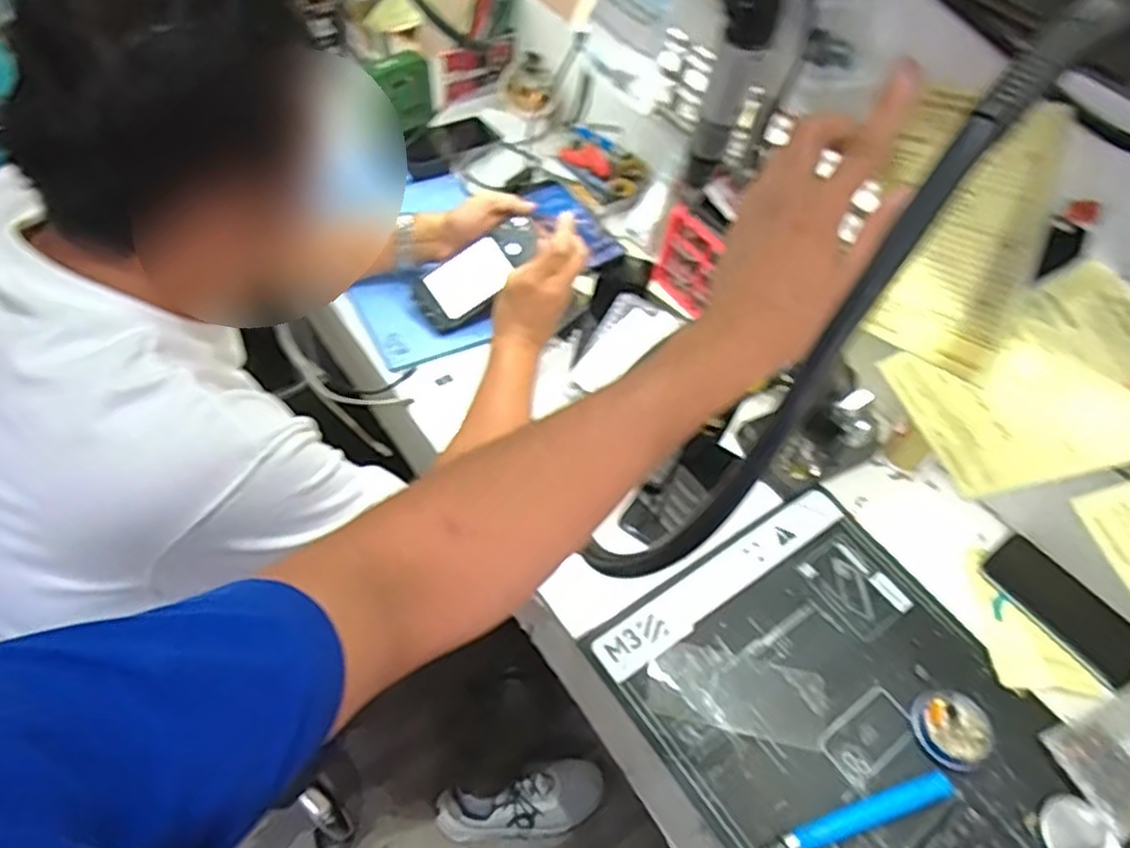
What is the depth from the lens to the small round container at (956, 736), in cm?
68.9
